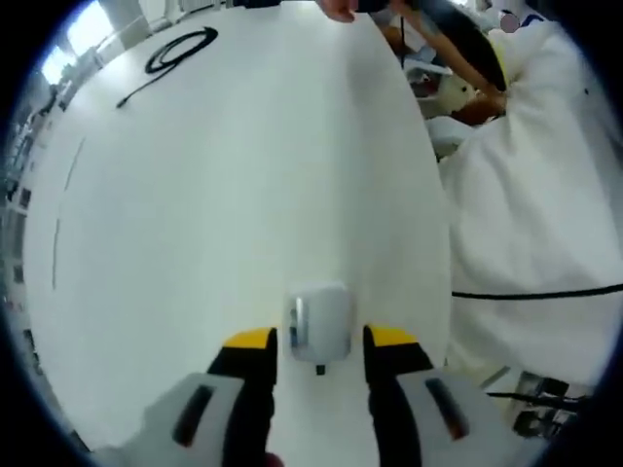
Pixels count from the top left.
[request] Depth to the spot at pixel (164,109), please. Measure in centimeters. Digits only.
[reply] 16.6
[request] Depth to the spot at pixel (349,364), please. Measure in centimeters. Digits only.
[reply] 13.1
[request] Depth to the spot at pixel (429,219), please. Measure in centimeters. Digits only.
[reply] 15.8
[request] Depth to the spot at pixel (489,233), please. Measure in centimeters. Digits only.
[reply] 14.8
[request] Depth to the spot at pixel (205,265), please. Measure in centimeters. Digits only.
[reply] 13.8
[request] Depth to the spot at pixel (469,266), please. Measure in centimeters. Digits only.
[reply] 15.7
